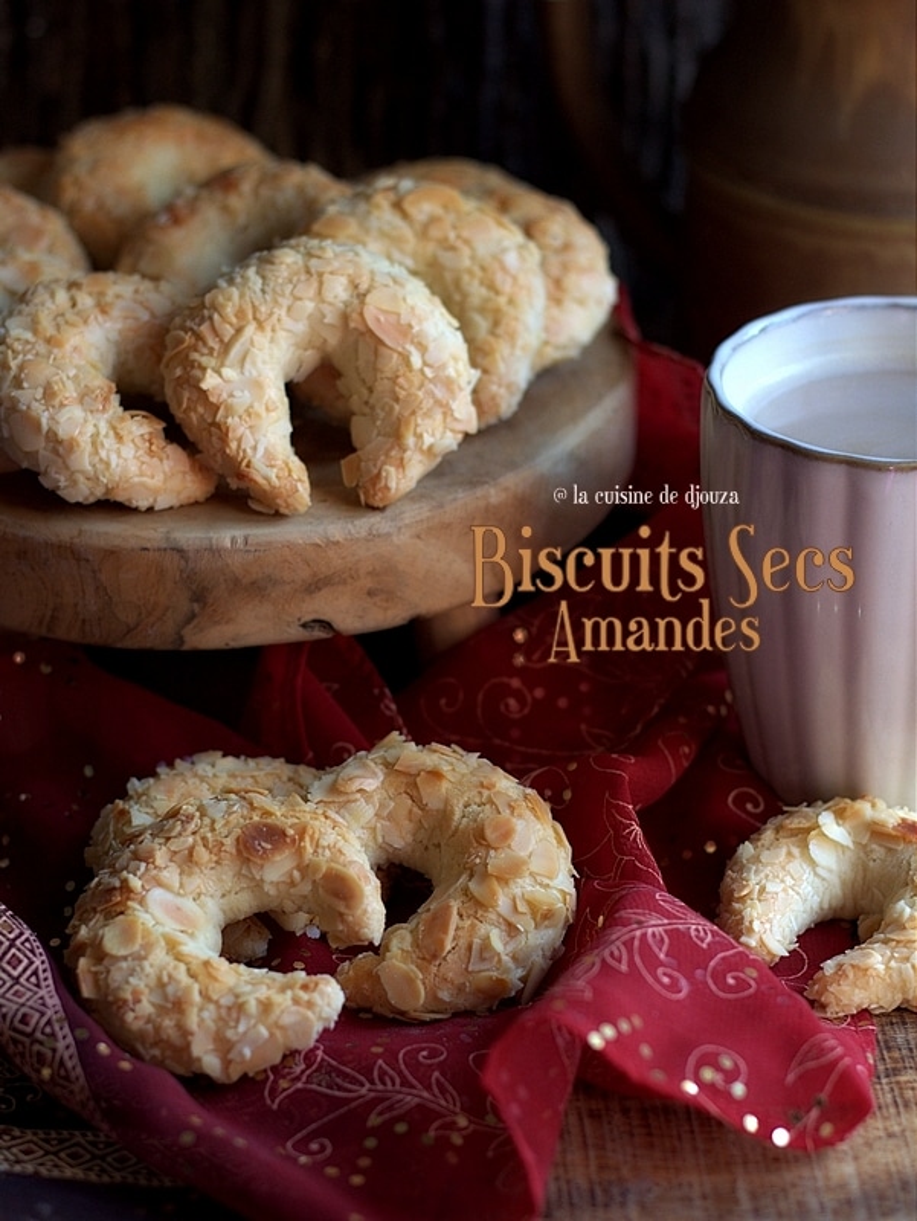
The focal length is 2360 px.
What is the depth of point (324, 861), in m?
0.489
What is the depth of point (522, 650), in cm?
58.4
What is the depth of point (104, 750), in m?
0.563
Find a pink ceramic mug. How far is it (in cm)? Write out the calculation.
Position in the image: (820, 541)
Edges: (810, 307), (829, 797)
Span in pixels = √((829 − 810)² + (797 − 307)²) = 490 px
Actual span ≈ 11.0 cm
Distance from the camera = focal length × actual span / span in pixels = 2360 × 11.0 / 490 = 53.0 cm
